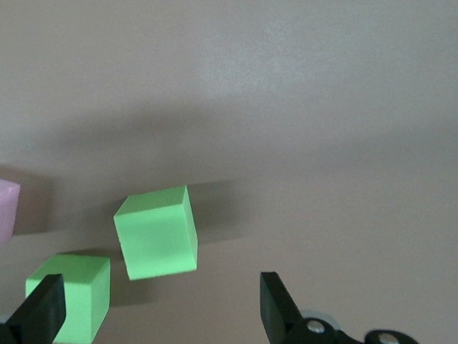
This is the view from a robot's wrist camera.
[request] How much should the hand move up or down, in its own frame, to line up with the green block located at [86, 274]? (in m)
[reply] The gripper should go 0.07 metres down.
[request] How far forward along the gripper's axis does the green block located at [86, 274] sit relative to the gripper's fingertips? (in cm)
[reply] Roughly 14 centimetres ahead of the tips.
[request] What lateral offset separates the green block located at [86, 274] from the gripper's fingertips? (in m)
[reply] It's 0.08 metres left.
